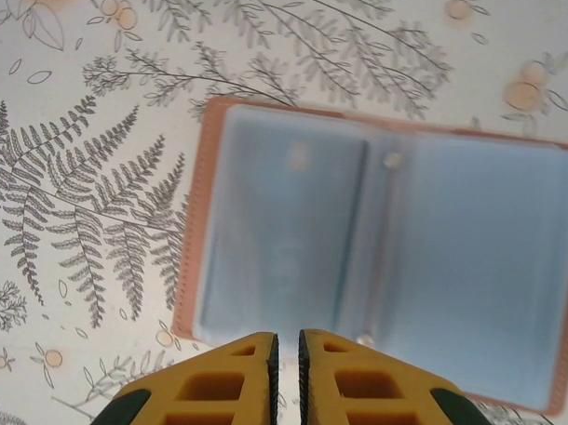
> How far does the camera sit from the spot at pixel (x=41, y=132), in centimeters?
17.2
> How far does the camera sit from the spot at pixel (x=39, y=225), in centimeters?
17.2
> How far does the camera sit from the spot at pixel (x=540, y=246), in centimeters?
13.5
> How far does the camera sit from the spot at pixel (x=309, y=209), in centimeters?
14.7
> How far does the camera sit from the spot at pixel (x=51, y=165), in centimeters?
17.1
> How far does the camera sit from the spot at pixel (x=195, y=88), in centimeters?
16.1
